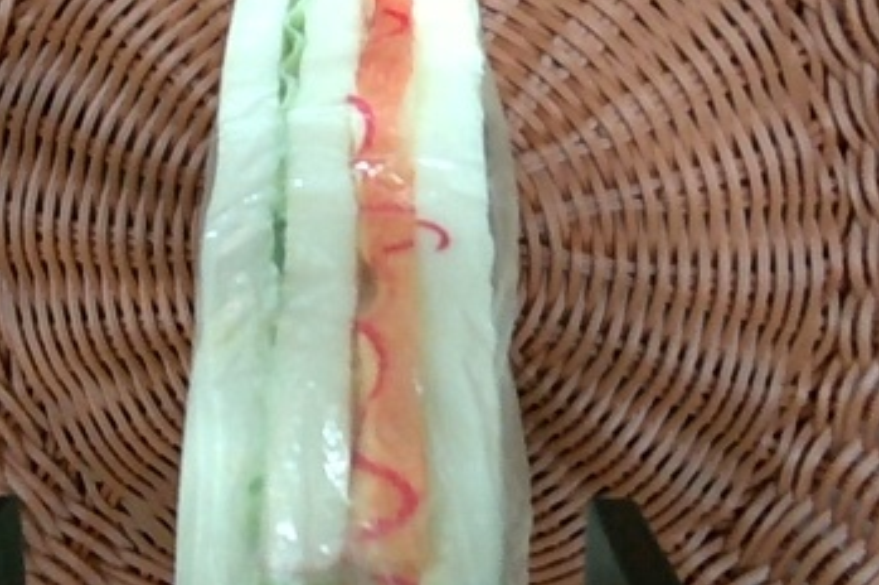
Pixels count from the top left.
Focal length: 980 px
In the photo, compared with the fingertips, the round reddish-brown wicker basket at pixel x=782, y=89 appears higher.
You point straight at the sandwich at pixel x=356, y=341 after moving 0.8 cm right and 3.3 cm up.
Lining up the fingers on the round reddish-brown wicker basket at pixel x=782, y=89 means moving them 10.5 cm right and 6.7 cm up.
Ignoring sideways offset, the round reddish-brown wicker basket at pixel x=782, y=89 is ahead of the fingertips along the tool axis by 7.6 cm.
